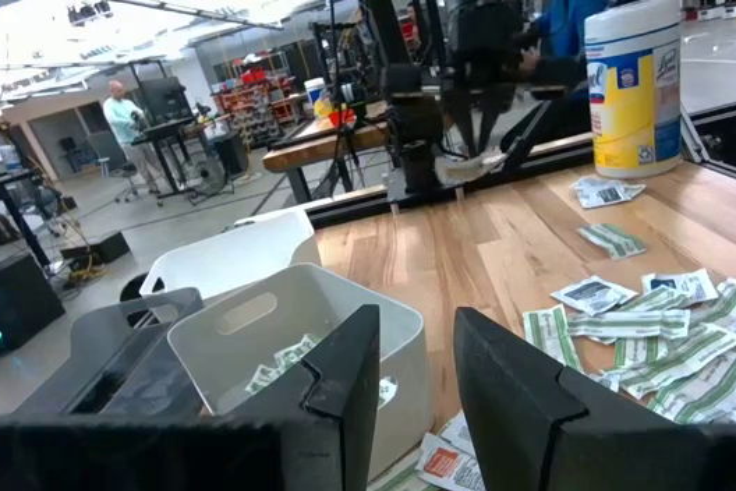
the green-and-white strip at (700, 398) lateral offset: Right by 17.4 centimetres.
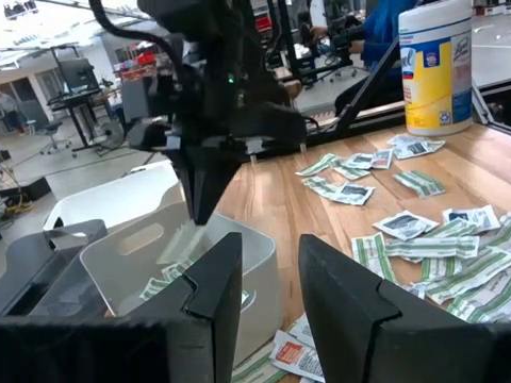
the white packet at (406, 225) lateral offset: Right by 16.6 centimetres.
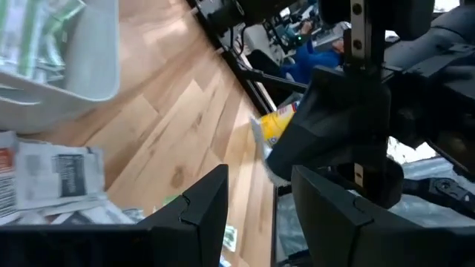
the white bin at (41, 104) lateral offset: Left by 13.5 centimetres.
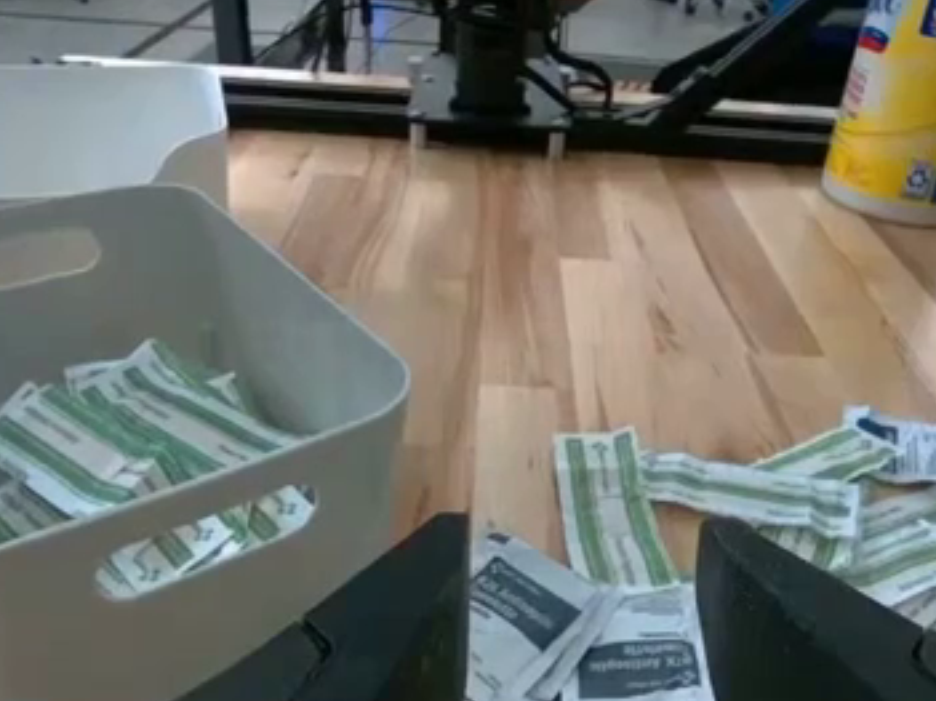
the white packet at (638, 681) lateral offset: Right by 2.4 centimetres.
